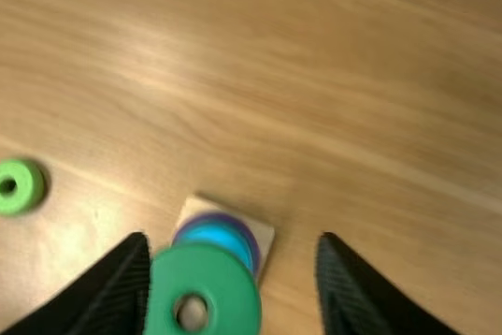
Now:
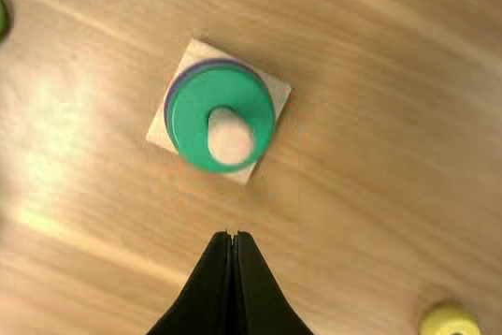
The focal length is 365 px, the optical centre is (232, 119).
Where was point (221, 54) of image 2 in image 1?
[212, 207]
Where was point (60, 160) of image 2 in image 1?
hidden
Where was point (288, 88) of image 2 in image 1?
[272, 231]
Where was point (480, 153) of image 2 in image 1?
[462, 276]
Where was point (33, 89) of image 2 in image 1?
[62, 244]
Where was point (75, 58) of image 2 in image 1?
[97, 216]
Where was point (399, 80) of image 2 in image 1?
[371, 214]
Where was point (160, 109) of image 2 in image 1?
hidden
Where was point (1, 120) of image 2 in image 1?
[35, 272]
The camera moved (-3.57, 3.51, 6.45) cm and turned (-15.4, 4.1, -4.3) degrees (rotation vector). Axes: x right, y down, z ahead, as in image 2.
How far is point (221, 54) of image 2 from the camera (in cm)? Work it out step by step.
In image 1: (212, 207)
Lens distortion: small
Without the rotation = (212, 207) rotated by (15.4, -4.1, 4.3) degrees = (184, 105)
Parallax in y = 105 - 54 = 51 px
Pixels from centre = 105 - 119 = -14 px
Depth = (focal length * move down - pixels from centre * move ahead) / parallax = (365 * 3.51 - (-14) * 6.45) / 51 = (1281.15 - (-90.3)) / 51 = 1371.45 / 51 = 26.9 cm
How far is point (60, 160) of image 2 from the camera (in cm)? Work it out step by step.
In image 1: hidden, so can't triangulate
Depth by eye ~ 28.6 cm
